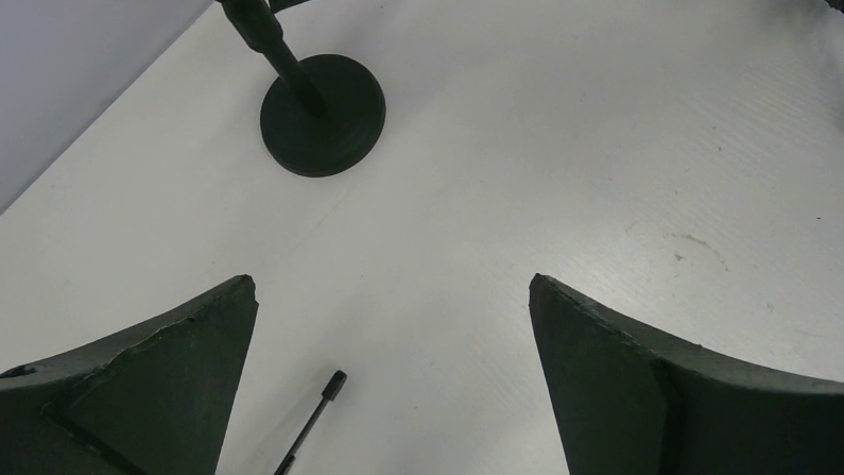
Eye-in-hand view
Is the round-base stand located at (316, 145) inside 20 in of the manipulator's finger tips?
Yes
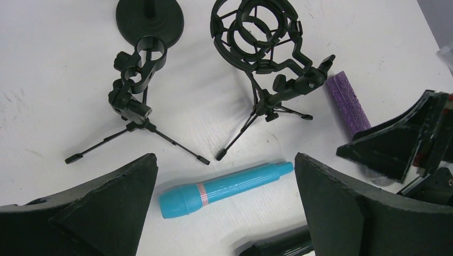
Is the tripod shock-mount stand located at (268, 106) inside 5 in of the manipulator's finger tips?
No
